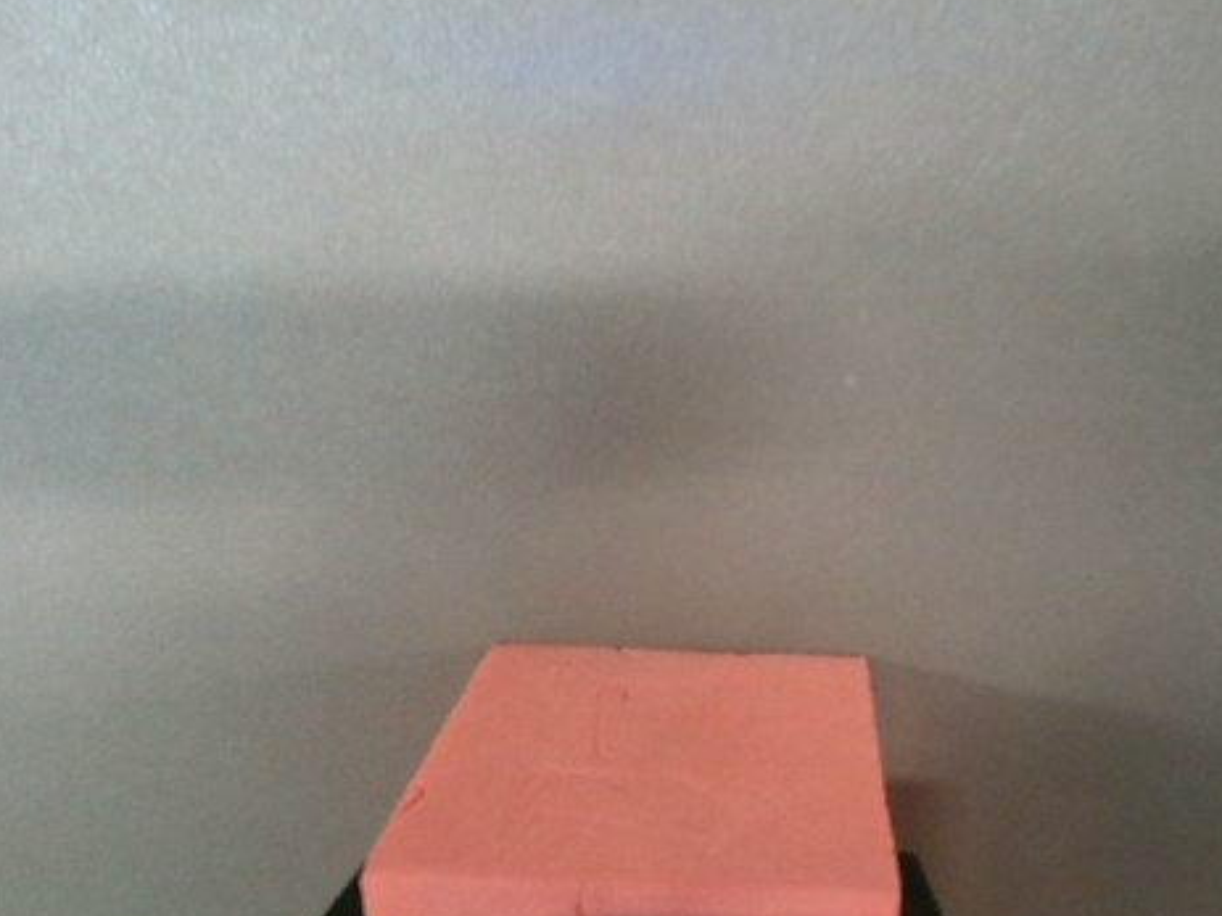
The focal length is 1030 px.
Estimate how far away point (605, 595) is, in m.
0.165
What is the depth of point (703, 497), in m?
0.159
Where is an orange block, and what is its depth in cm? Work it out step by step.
Pixel: (634, 904)
Edges: (365, 904), (898, 904)
Span in pixels = 898 − 365 = 533 px
Physical span ≈ 6.1 cm
Depth = focal length × physical span ÷ span in pixels = 1030 × 6.1 ÷ 533 = 11.8 cm
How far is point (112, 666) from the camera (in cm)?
17.4
